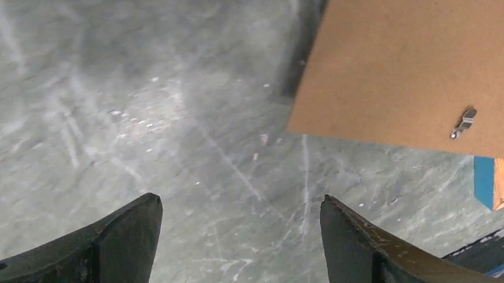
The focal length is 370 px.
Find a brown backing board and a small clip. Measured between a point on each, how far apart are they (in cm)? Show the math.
Brown backing board: pixel (459, 29), depth ≈ 18.8 cm
Small clip: pixel (467, 117), depth ≈ 22.0 cm
Difference in the image plane ≈ 4.7 cm
Depth difference = 22.0 − 18.8 = 3.2 cm
Straight-line distance = √(difference in the image plane² + depth difference²) = √(4.7² + 3.2²) = 5.7 cm
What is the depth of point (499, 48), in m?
0.200
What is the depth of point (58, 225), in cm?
21.8
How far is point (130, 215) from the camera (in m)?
0.114
